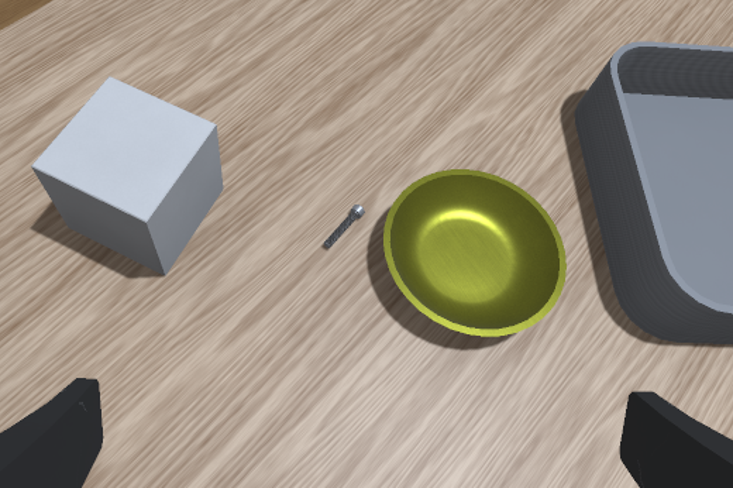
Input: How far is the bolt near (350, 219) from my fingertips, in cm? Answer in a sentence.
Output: The gap from the gripper tips to the bolt near (350, 219) is around 16.9 cm.
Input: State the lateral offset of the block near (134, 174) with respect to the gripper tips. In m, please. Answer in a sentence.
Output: The left/right displacement of the block near (134, 174) relative to the tool tip is 0.079 m left.
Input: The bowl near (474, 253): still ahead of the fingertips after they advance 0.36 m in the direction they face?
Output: No
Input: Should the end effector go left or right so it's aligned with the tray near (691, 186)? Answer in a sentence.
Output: In this image, the tray near (691, 186) sits on the gripper's right.
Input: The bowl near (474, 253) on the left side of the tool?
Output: No
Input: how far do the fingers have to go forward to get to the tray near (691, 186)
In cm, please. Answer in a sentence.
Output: The approach-axis offset between the TCP and the tray near (691, 186) is 19.9 cm.
